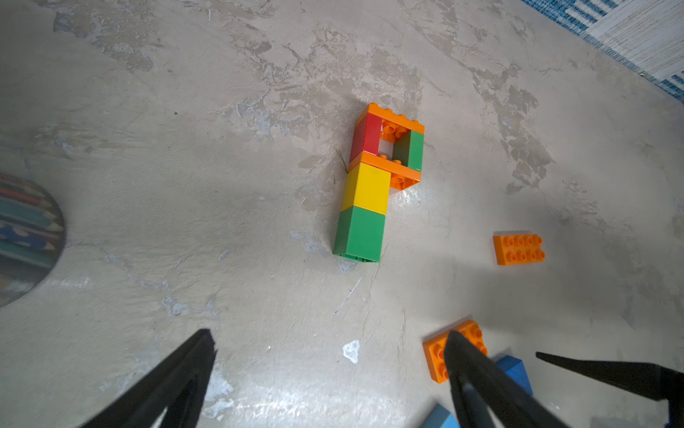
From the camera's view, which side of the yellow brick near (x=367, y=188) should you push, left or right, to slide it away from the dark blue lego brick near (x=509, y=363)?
right
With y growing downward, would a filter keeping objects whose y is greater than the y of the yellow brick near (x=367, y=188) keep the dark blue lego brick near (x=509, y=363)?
yes
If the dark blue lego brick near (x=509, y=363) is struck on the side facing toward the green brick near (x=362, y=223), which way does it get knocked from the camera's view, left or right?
right
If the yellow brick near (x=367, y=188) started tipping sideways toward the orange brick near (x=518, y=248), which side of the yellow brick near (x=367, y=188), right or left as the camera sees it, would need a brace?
right
